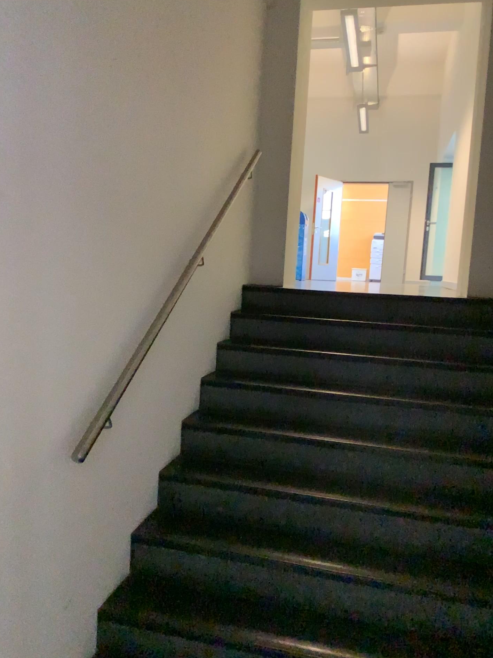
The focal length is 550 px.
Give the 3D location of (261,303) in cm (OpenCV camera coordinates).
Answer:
(10, -17, 364)

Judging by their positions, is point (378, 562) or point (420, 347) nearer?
point (378, 562)

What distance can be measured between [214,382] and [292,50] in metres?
2.40

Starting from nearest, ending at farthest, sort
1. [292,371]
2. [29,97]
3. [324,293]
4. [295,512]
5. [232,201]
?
[29,97]
[295,512]
[292,371]
[232,201]
[324,293]

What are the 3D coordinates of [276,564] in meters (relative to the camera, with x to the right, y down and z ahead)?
(0.12, 0.92, 2.17)

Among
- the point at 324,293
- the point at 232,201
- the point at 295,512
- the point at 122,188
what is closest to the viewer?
the point at 122,188

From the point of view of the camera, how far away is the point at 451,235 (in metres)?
4.25

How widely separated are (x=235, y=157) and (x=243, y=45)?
68 centimetres

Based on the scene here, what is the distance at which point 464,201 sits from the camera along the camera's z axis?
4034 mm

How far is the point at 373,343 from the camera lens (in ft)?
10.8

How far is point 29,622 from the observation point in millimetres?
1607

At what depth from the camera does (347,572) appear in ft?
6.88

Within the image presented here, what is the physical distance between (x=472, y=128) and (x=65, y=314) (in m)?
3.42

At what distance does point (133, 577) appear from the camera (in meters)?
2.25

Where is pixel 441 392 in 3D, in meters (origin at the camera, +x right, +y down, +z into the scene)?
(1.02, 0.33, 2.90)

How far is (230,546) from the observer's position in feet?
7.38

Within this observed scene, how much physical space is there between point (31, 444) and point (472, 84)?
12.6ft

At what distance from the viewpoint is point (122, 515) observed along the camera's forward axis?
86.6 inches

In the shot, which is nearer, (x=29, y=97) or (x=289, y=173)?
(x=29, y=97)

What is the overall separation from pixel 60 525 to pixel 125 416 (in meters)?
0.50

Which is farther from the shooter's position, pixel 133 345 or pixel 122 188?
pixel 133 345

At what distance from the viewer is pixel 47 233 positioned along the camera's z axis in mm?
1534

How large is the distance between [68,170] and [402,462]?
6.15 feet
